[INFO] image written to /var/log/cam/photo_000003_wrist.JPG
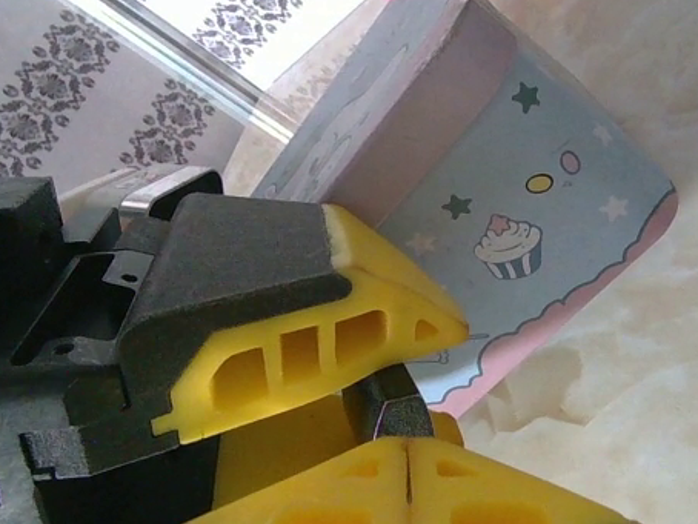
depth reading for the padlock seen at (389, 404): 12 cm
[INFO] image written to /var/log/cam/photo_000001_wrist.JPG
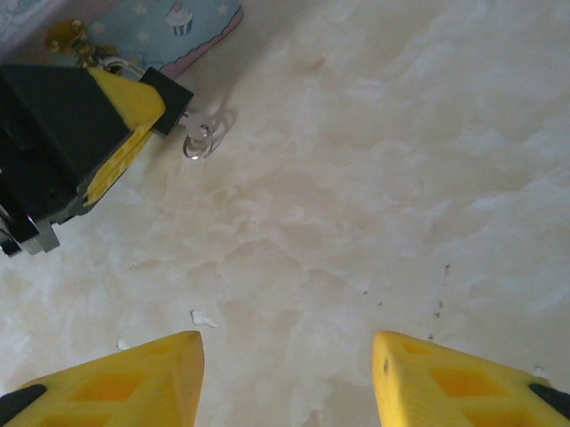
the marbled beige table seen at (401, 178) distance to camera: 17 cm
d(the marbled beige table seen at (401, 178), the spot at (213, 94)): 13 cm
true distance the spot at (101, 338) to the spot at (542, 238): 23 cm
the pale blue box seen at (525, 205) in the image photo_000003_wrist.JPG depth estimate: 15 cm
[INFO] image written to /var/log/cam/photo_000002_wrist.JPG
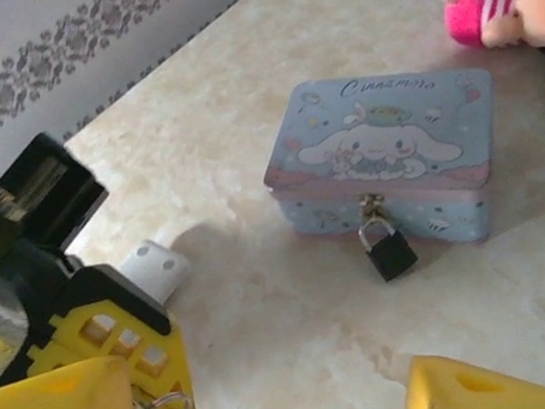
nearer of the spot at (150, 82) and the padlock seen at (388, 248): the padlock seen at (388, 248)
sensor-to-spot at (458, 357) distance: 40 cm
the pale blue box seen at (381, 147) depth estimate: 44 cm
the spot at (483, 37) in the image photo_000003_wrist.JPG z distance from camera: 13 cm
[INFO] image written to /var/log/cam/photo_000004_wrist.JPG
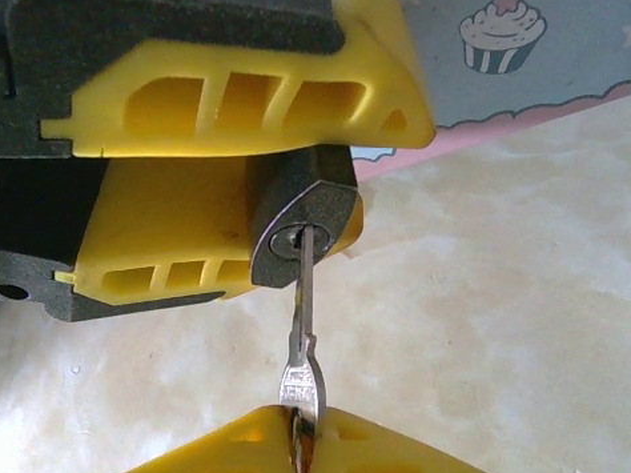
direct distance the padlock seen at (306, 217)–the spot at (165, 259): 3 cm
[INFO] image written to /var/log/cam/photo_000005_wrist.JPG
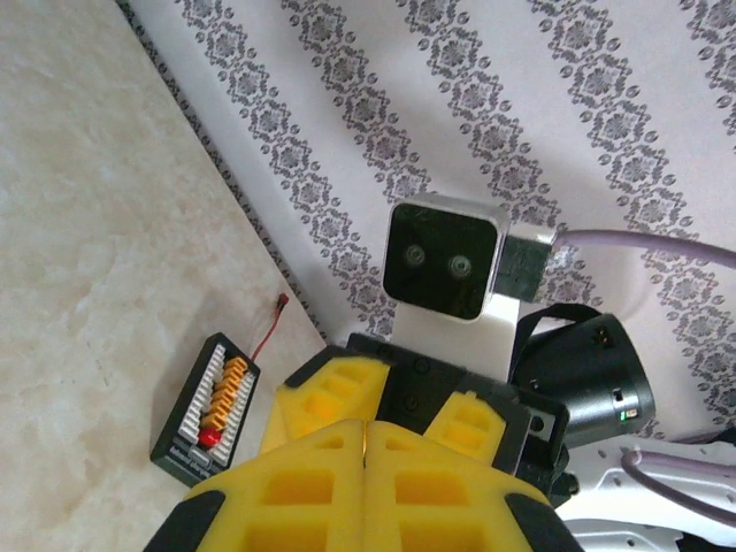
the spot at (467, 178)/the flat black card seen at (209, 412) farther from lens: the spot at (467, 178)
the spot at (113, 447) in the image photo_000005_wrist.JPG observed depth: 34 cm
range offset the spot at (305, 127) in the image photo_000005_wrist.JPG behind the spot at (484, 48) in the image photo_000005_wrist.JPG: 9 cm
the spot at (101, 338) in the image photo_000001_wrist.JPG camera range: 20 cm
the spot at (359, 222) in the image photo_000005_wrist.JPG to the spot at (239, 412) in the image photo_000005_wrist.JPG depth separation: 23 cm
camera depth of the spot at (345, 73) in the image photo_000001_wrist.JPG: 19 cm
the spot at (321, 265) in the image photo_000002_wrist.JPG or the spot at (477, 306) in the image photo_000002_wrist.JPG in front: the spot at (477, 306) in the image photo_000002_wrist.JPG
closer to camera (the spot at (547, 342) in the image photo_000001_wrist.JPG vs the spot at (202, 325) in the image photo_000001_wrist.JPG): the spot at (547, 342) in the image photo_000001_wrist.JPG
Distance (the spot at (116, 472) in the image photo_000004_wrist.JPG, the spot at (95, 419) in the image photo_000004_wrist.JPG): 3 cm
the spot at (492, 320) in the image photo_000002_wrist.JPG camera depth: 40 cm
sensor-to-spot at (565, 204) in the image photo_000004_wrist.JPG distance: 13 cm
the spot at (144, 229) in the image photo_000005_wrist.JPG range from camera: 46 cm
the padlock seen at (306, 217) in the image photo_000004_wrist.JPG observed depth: 9 cm
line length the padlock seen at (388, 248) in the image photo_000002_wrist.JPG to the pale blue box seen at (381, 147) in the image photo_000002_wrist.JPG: 8 cm
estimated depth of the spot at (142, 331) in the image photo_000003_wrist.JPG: 10 cm
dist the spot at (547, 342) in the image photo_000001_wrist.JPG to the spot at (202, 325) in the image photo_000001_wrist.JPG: 16 cm
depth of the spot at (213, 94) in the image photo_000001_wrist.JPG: 22 cm
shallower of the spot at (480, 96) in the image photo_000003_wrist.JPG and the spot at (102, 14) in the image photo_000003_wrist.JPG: the spot at (480, 96) in the image photo_000003_wrist.JPG
